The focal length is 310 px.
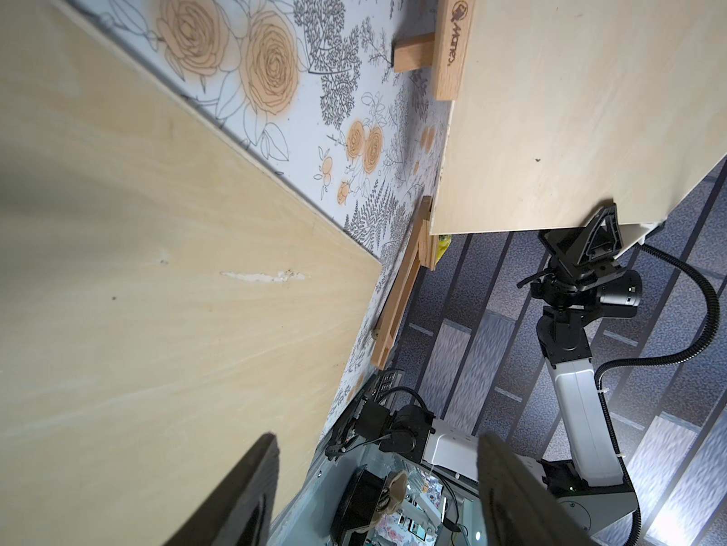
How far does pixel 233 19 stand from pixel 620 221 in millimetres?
440

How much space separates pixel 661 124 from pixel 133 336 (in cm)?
41.7

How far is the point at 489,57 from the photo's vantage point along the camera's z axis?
0.221 metres

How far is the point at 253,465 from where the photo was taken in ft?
0.270

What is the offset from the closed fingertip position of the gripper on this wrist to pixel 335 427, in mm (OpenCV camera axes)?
(-50, 192, 420)

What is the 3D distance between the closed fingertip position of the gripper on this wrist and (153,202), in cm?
10.7

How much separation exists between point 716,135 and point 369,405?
1.909ft

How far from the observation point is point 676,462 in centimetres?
67.7

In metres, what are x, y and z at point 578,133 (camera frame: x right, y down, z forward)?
(0.196, -0.118, 0.271)

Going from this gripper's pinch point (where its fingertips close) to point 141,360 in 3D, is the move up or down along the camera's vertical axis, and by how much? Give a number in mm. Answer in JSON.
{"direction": "up", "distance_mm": 18}

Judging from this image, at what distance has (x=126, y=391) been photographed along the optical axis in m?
0.123

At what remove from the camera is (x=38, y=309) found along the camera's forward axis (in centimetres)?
8.9

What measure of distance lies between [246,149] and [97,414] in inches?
4.59

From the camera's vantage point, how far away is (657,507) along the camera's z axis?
0.700 metres

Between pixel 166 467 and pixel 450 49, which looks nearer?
pixel 166 467

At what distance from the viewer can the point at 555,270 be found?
0.421 metres

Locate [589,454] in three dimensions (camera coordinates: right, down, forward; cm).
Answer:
(33.6, 25.3, 44.3)

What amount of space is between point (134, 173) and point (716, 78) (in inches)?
15.97

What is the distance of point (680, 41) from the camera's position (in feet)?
0.711

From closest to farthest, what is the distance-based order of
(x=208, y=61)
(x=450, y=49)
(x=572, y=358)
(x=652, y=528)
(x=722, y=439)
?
1. (x=208, y=61)
2. (x=450, y=49)
3. (x=572, y=358)
4. (x=722, y=439)
5. (x=652, y=528)

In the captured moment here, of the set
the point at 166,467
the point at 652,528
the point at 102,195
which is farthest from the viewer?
the point at 652,528

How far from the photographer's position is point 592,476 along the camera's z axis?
443mm

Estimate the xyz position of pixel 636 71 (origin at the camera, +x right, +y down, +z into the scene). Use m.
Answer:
(0.217, -0.149, 0.233)

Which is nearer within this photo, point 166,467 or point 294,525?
point 166,467

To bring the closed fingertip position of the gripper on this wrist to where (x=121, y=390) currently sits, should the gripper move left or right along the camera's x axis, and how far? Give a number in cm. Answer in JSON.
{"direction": "left", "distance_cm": 9.6}

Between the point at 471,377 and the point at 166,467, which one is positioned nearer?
the point at 166,467
